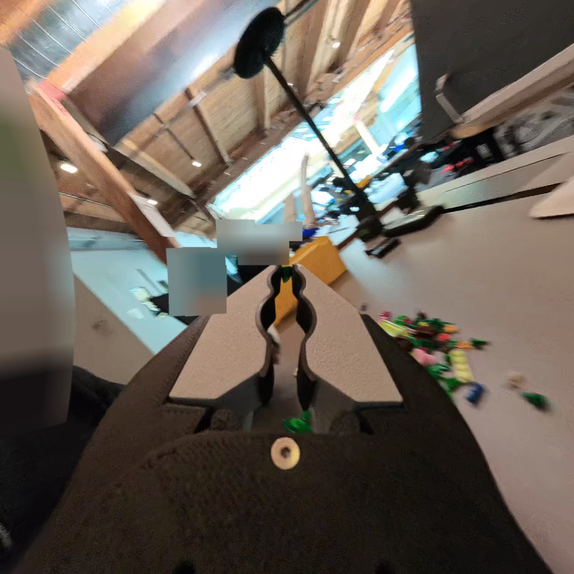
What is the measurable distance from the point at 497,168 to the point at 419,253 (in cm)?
29.3

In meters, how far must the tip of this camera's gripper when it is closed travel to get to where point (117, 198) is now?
2.323

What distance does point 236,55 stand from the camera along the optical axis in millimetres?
1465

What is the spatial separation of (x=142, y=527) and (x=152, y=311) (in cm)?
545.7

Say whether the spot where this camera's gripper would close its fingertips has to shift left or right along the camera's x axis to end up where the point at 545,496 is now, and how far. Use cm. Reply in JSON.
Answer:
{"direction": "right", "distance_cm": 12.0}

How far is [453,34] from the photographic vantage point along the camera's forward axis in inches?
10.94

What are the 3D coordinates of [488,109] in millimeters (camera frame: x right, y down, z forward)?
(196, -173, 234)

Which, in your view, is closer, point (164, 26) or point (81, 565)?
point (81, 565)

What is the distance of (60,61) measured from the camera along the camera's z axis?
1529 millimetres

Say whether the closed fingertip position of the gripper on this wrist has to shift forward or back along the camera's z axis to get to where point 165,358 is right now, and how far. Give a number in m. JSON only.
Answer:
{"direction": "back", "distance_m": 0.077}

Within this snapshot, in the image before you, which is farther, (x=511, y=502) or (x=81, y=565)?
(x=511, y=502)

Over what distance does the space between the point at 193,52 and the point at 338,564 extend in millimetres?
2932

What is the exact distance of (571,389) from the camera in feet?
0.447

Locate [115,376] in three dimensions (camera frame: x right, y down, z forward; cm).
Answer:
(-279.3, 146.1, 391.6)

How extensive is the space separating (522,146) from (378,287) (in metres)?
1.924

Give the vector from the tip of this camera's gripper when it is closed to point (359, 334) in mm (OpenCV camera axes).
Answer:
(25, 31, -68)

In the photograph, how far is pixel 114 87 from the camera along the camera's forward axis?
2.008 meters

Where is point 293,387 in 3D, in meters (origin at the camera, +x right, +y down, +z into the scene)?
(0.009, 0.140, 0.335)

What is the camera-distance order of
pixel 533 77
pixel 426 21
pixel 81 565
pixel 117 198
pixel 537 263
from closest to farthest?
pixel 81 565 < pixel 533 77 < pixel 537 263 < pixel 426 21 < pixel 117 198

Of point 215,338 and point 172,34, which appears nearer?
point 215,338

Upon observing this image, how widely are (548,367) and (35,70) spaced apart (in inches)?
102.04

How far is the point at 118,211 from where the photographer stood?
1938 mm

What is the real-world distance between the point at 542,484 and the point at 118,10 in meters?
2.594

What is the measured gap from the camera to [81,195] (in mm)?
3804

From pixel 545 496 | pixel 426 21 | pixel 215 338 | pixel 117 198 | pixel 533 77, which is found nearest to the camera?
pixel 215 338

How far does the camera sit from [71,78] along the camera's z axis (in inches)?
74.49

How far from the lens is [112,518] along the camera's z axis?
4.1 cm
